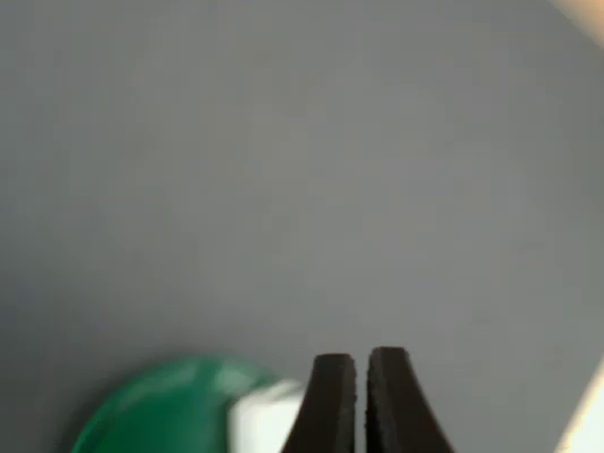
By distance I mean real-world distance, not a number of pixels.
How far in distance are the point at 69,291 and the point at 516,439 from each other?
0.558 ft

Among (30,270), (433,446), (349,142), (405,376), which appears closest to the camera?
(433,446)

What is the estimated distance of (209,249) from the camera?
0.236 meters

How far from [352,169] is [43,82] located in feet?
0.345

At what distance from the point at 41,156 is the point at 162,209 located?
4.0 cm

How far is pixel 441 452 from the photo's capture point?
13.4 centimetres

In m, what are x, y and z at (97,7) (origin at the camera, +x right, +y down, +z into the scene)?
(-0.066, -0.070, 0.225)

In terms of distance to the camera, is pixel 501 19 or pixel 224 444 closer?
pixel 224 444

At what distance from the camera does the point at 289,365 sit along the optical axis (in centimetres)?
24.2

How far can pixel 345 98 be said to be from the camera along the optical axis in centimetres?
24.5

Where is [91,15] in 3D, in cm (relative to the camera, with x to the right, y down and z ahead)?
(-6.7, -6.8, 22.5)

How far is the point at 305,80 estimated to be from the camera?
0.792ft

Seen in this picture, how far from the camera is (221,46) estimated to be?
0.769ft

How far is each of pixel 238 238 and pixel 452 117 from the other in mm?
91

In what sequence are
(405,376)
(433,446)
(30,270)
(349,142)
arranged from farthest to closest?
(349,142), (30,270), (405,376), (433,446)

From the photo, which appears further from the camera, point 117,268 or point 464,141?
point 464,141

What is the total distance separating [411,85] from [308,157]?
47mm

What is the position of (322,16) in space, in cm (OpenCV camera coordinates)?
(0.7, -7.4, 24.2)

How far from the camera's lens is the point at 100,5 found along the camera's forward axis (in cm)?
22.5

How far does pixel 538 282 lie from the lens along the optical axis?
26.2 cm

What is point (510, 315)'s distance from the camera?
26.0 centimetres

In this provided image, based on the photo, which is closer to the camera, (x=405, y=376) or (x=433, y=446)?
(x=433, y=446)

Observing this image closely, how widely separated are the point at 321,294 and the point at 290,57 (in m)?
0.084
